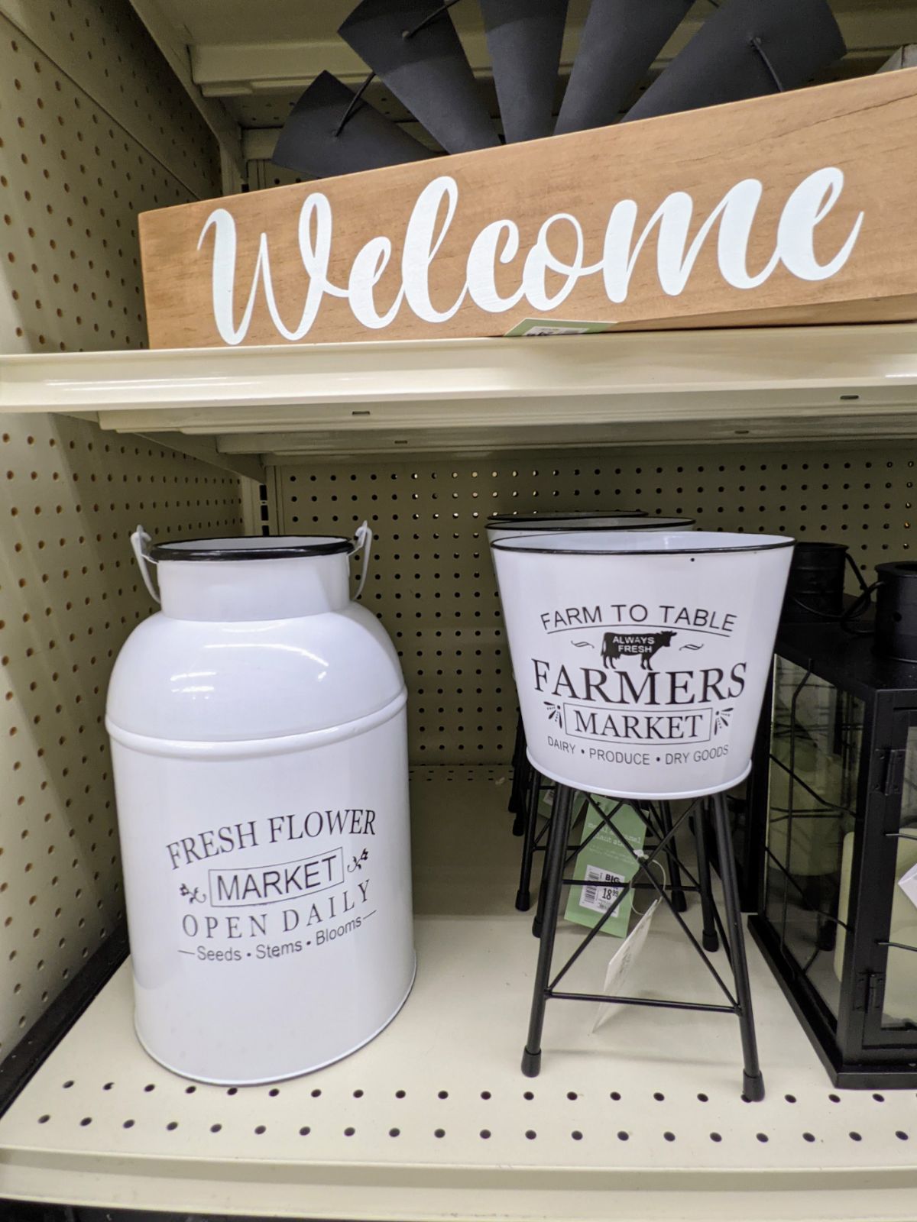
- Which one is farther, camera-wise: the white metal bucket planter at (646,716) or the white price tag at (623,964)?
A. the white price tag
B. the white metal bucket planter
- A
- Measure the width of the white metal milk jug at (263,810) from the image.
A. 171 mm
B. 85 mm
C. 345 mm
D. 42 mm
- A
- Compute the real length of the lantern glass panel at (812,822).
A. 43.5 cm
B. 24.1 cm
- B
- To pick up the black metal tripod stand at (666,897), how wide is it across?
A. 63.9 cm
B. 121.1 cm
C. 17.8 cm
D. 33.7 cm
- C
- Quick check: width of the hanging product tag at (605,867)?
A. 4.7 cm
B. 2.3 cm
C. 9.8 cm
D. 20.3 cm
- A
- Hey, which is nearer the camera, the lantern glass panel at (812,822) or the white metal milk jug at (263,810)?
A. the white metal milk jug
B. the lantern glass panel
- A
